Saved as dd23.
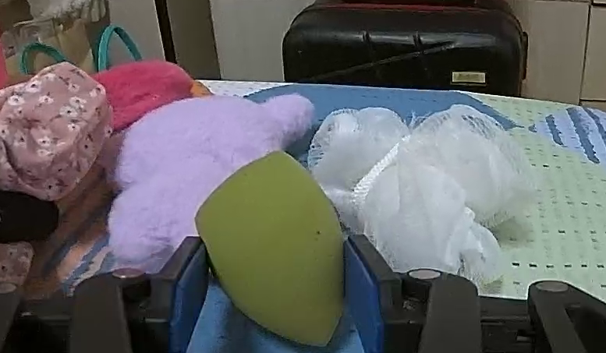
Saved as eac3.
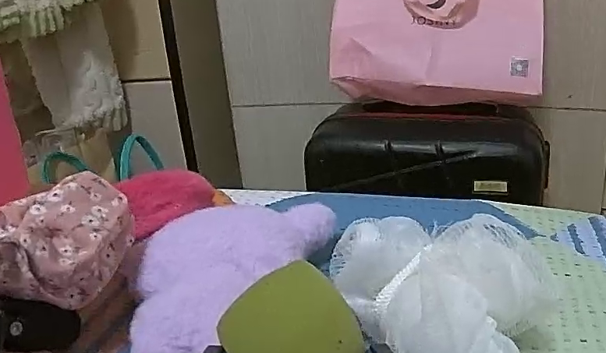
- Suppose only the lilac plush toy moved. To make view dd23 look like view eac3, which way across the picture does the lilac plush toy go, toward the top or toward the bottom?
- toward the bottom
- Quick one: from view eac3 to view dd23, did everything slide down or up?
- up
